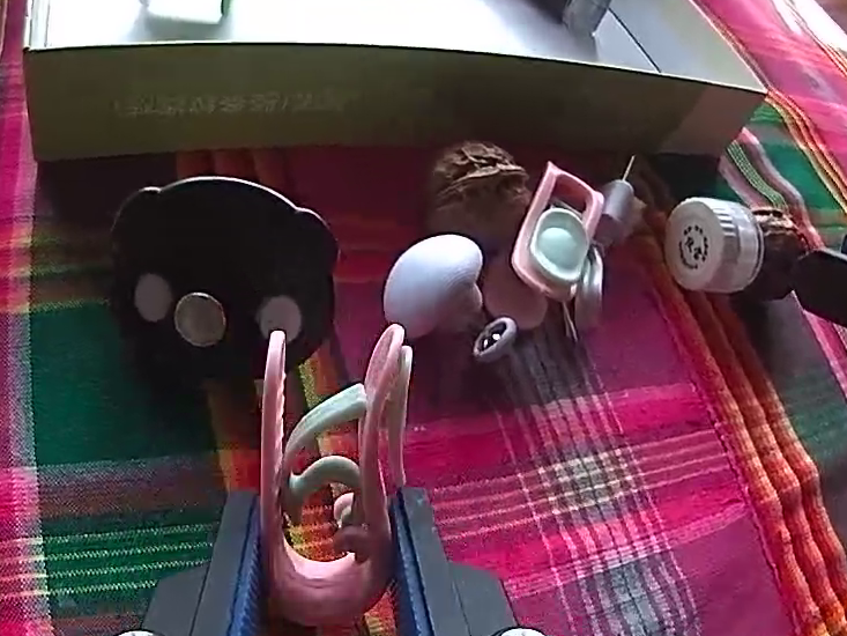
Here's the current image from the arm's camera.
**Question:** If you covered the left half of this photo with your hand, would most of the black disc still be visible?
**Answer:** no

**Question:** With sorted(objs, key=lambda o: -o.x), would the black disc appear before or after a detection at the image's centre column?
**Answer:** after

